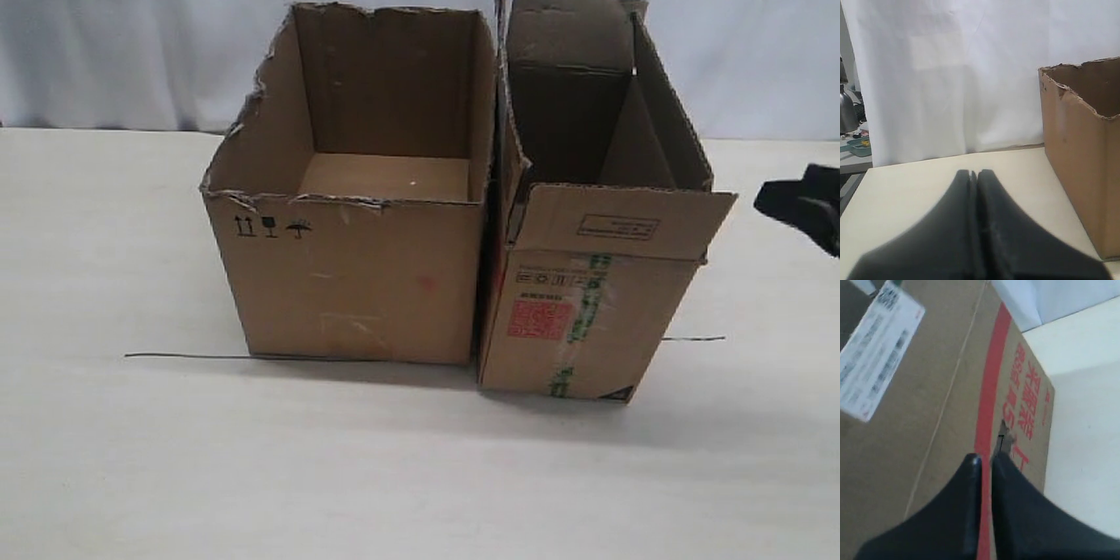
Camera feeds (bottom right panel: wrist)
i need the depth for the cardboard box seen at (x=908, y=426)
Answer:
7.2 in
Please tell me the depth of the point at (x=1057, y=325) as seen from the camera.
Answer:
18.8 in
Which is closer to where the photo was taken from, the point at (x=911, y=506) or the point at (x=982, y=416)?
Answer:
the point at (x=911, y=506)
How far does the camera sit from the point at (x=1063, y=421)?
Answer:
14.3 in
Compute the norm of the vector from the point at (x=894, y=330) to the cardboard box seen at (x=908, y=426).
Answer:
2.5 in
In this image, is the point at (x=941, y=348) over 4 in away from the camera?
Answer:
yes
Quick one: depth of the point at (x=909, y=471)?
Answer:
7.2 in
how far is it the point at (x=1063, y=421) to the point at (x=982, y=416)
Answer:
6.7 in
